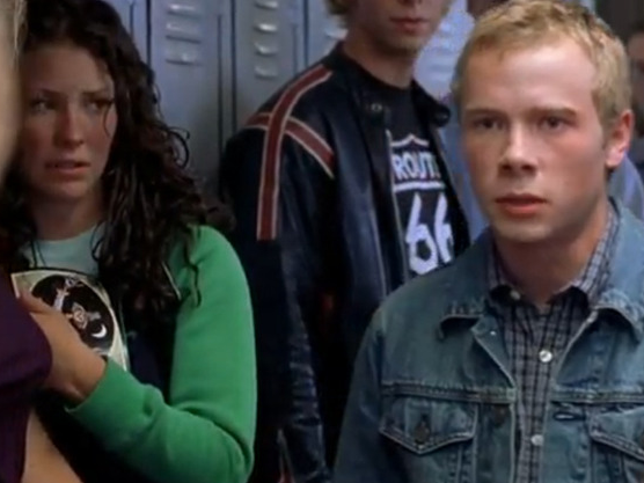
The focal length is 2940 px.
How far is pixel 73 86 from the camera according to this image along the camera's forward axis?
3.45 metres

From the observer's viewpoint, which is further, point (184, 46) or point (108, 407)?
point (184, 46)

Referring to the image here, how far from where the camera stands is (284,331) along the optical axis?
13.1 ft

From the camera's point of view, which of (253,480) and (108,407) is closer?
(108,407)

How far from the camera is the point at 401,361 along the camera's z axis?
9.73ft

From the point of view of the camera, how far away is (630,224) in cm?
295

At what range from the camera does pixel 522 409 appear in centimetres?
283

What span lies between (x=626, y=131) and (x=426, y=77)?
2169 millimetres

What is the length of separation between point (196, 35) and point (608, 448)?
1.92 m

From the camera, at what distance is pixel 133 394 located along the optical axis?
10.5ft

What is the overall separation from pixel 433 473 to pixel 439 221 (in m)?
1.47

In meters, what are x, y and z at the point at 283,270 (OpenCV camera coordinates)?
(-0.05, 0.04, 4.00)

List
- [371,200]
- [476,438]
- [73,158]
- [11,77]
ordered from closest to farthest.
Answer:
[11,77], [476,438], [73,158], [371,200]

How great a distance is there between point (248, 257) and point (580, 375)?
50.4 inches

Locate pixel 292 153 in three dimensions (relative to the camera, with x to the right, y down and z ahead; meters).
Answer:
(-0.04, -0.12, 4.09)

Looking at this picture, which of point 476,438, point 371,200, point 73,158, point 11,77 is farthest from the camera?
point 371,200

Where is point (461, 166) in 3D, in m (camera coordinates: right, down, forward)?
(0.21, -0.11, 4.45)

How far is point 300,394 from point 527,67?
3.85 feet

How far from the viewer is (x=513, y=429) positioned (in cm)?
282

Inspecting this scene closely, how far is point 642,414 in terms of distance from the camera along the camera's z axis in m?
2.78

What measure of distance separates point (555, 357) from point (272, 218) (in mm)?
1246

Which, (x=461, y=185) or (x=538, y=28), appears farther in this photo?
(x=461, y=185)

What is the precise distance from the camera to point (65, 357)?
3.14m
